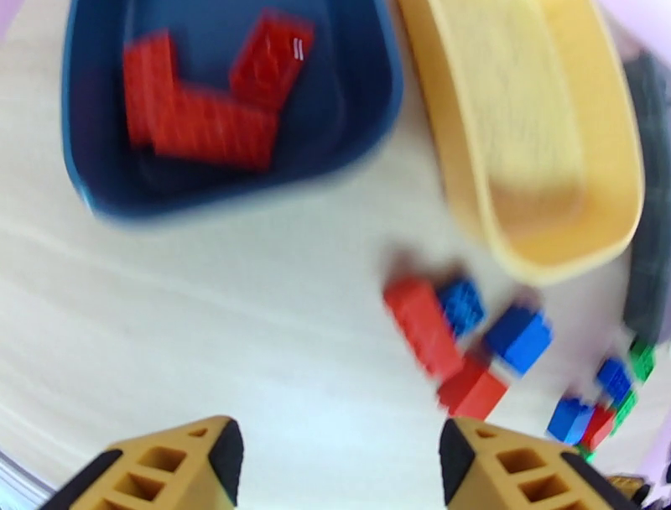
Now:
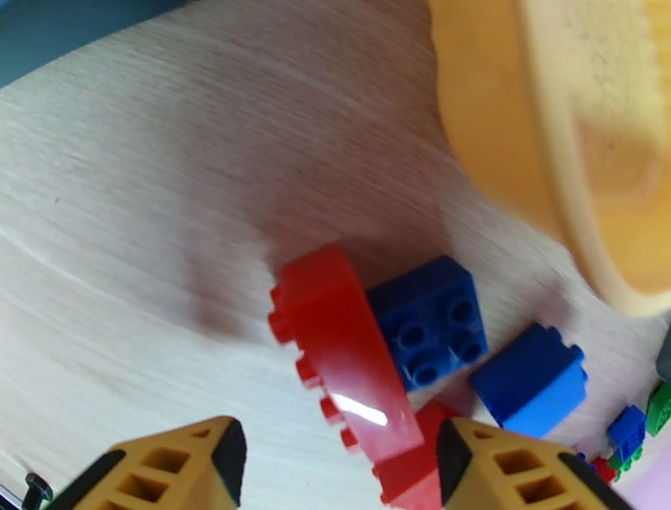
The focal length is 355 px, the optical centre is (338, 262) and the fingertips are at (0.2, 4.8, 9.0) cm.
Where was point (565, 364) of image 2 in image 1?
[531, 321]
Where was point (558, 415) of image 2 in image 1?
[535, 355]
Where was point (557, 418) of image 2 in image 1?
[535, 356]
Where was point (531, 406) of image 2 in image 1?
[516, 345]
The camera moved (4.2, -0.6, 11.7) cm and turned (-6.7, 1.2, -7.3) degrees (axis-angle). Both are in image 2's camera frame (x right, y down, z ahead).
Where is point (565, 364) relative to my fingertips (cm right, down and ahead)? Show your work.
In image 1: (531, 321)
Lens distortion: small
Without the rotation = (531, 321) rotated by (6.7, -1.2, 7.3) degrees = (512, 301)
Shift in y = 301 - 364 = -63 px
Pixels from centre = 301 - 262 = 39 px
Depth = (focal length × move down - pixels from centre × move ahead) / shift = (355 × (-0.6) - 39 × 11.7) / (-63) = (-213 - 456.3) / (-63) = -669.3 / (-63) = 10.6 cm
Right of the camera ≈ 8.5 cm
Down from the camera ≈ 3.8 cm
Offset = (right, down, depth) - fingertips = (8.5, 3.8, 10.6) - (0.2, 4.8, 9.0) = (8.3, -1.0, 1.6) cm
Between the fingers? no
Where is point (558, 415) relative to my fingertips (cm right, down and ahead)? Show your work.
In image 1: (535, 355)
Lens distortion: too large to triangulate
Depth ≈ 11.1 cm
Right of the camera ≈ 9.0 cm
Down from the camera ≈ 6.2 cm
Offset = (right, down, depth) - fingertips = (9.0, 6.2, 11.1) - (0.2, 4.8, 9.0) = (8.8, 1.4, 2.1) cm
Between the fingers? no
